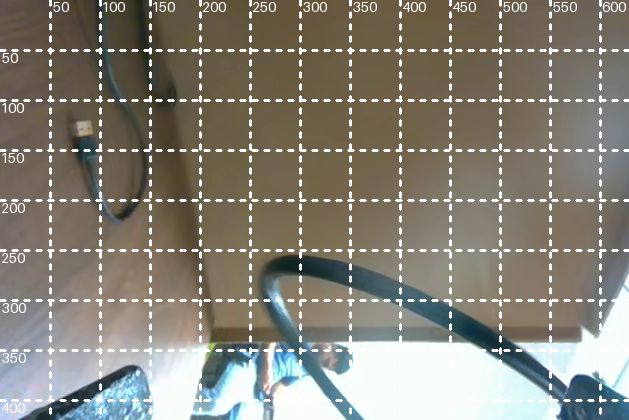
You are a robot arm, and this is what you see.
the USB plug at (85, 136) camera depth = 362 mm.
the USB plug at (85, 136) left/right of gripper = Left.
